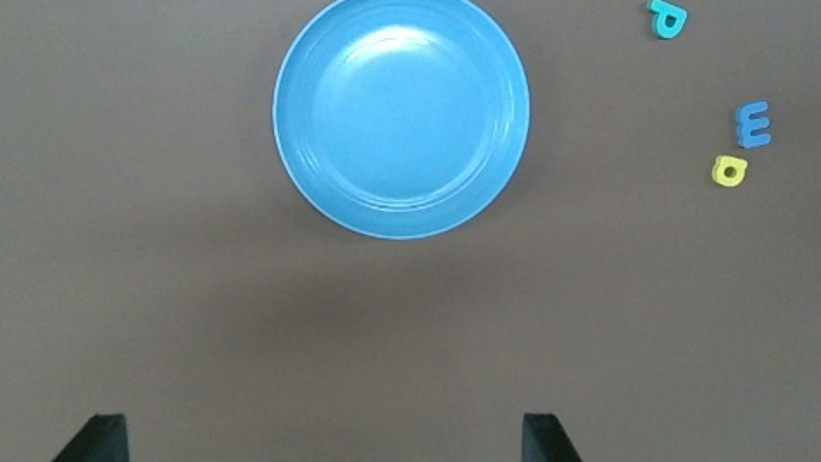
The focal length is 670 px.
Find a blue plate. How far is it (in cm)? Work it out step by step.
Location: (401, 107)
Opposite edges: (273, 111), (528, 111)
Size in pixels = 528 − 273 = 255 px
Actual size ≈ 19.6 cm
Distance = focal length × actual size / size in pixels = 670 × 19.6 / 255 = 51.5 cm
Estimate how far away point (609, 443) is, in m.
0.60
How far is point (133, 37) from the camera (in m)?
0.52
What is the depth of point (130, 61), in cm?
52.0
